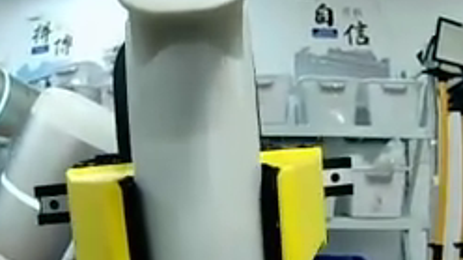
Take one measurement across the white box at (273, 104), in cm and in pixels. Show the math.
Actual size ≈ 21.8 cm
Opposite edges: (273, 75), (273, 122)
Size in pixels = 122 - 75 = 47 px
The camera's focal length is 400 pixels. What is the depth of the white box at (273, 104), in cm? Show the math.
Depth = focal length × actual size / size in pixels = 400 × 21.8 / 47 = 185.5 cm
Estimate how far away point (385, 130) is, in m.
1.717
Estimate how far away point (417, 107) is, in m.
1.695
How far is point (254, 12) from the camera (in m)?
2.340
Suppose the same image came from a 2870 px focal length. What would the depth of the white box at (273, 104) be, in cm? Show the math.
Depth = focal length × actual size / size in pixels = 2870 × 21.8 / 47 = 1331.2 cm
